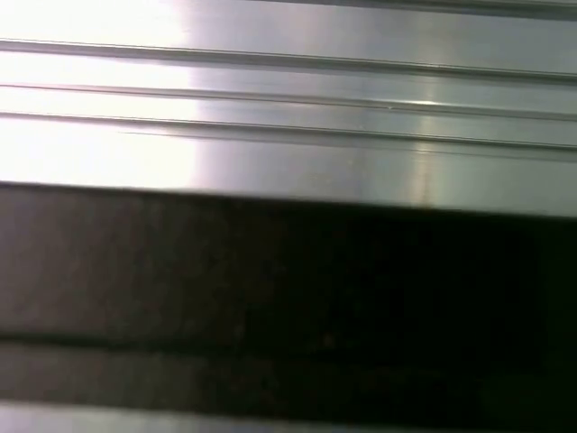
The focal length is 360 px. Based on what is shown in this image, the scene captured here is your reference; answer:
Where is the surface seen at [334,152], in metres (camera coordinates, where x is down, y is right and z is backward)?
(-0.035, 0.024, -0.183)

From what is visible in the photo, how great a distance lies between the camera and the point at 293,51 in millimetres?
186

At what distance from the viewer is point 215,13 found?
0.187m

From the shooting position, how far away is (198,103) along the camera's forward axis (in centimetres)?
18.6

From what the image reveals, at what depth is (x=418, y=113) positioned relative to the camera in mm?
184

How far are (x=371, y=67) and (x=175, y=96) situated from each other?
104 millimetres

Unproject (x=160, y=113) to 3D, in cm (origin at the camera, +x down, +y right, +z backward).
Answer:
(-5.7, -6.6, -18.6)

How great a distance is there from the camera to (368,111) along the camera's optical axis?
0.606 ft

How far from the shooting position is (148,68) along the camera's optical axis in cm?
18.7

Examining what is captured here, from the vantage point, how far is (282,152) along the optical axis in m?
0.184

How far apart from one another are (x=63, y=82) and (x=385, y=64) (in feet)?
0.559

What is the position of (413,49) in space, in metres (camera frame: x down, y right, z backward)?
(-0.090, 0.066, -0.186)

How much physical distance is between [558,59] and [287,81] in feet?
0.462

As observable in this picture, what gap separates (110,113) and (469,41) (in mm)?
192

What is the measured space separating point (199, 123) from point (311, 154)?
0.060 meters

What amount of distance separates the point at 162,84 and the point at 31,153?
0.078 meters

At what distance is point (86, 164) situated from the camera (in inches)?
7.27

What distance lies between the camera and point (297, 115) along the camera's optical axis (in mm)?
185
